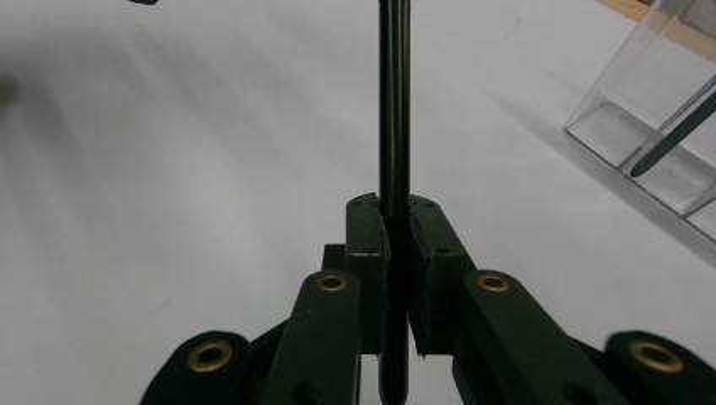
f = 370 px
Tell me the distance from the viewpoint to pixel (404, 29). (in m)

0.078 metres

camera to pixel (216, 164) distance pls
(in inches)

8.1 inches

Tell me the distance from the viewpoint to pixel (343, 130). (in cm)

22.8 centimetres

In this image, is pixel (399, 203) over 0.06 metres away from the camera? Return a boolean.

true

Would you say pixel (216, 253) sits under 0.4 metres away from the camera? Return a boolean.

true

